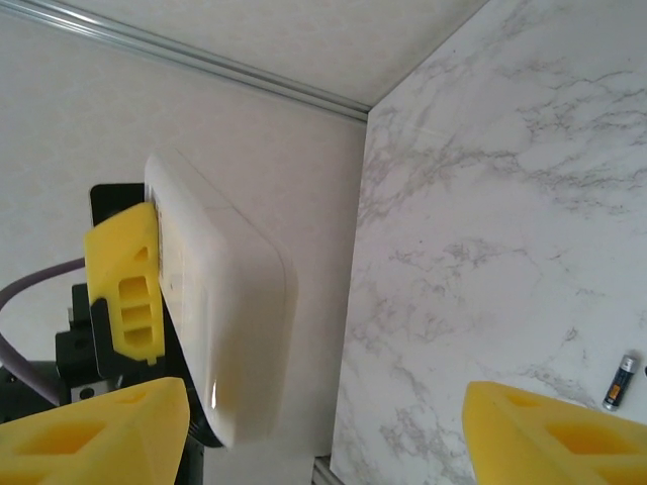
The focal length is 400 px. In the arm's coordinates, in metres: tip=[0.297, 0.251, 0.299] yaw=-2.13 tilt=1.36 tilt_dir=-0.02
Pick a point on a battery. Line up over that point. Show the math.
Battery: at (628, 368)
Spot straight below the gripper: (325, 399)
Error right in the picture ≈ -0.093 m, after correcting for the viewing angle (in raw pixels, the point is right of the landing spot)
Error up in the picture ≈ 0.061 m
Picture right, in the arm's axes = (cos(yaw), sin(yaw)) = (cos(-2.13), sin(-2.13)) = (-0.531, -0.848)
Picture up, in the arm's axes = (-sin(yaw), cos(yaw)) = (0.848, -0.531)
Move = error right × picture right + error up × picture up = -0.093 × (-0.531, -0.848) + 0.061 × (0.848, -0.531) = (0.101, 0.046) m
New position = tip + move = (0.297, 0.251) + (0.101, 0.046) = (0.398, 0.297) m
Length of the move = √(0.101² + 0.046²) = 0.111 m
Lined up to begin with (within 0.02 m)? 0.111 ≥ 0.02, so no
